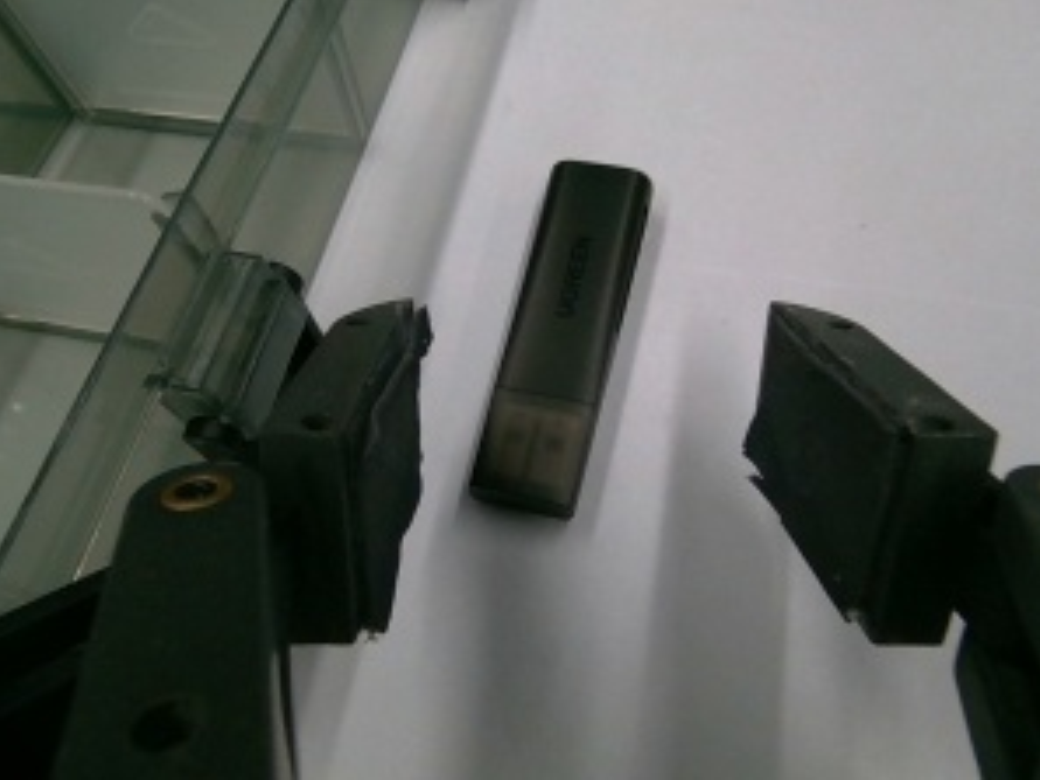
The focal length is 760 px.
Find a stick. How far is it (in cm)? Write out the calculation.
Pixel: (562, 337)
Edge pixels: (512, 324), (613, 349)
Span in pixels = √((613 − 512)² + (349 − 324)²) = 104 px
Physical span ≈ 1.7 cm
Depth = focal length × physical span / span in pixels = 760 × 1.7 / 104 = 12.4 cm
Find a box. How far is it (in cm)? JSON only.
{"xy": [8, 204], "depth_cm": 9.9}
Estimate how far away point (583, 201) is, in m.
0.133
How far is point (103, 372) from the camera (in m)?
0.084
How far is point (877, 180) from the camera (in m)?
0.143
